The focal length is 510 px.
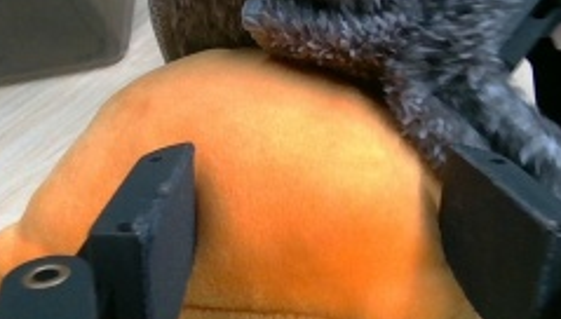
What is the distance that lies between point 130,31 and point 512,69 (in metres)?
0.250

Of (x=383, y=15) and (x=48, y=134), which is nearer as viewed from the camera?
(x=383, y=15)

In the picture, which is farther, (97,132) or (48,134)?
(48,134)

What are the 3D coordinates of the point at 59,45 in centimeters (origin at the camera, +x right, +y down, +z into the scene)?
(-12.7, -6.6, 28.9)

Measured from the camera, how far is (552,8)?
0.433ft

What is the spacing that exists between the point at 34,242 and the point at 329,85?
0.066m

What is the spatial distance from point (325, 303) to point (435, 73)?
54 millimetres

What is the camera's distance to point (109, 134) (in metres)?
0.104

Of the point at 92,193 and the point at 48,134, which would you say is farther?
the point at 48,134

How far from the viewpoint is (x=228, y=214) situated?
9.5 cm

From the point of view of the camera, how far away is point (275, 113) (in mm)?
98

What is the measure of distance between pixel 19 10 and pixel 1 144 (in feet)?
0.233

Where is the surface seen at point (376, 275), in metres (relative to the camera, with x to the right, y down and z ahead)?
(0.017, 0.020, 0.089)

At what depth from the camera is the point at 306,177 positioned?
0.093 m

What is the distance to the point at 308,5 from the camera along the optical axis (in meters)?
0.099

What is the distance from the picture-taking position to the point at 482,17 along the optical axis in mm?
106

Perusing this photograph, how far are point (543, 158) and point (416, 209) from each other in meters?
0.037

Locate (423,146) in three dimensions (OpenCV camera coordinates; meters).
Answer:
(0.028, -0.003, 0.099)

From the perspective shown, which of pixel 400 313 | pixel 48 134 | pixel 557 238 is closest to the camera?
pixel 557 238

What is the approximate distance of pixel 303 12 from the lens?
3.88 inches

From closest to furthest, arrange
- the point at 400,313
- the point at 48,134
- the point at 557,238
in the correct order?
the point at 557,238, the point at 400,313, the point at 48,134

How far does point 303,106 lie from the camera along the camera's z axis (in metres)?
0.098
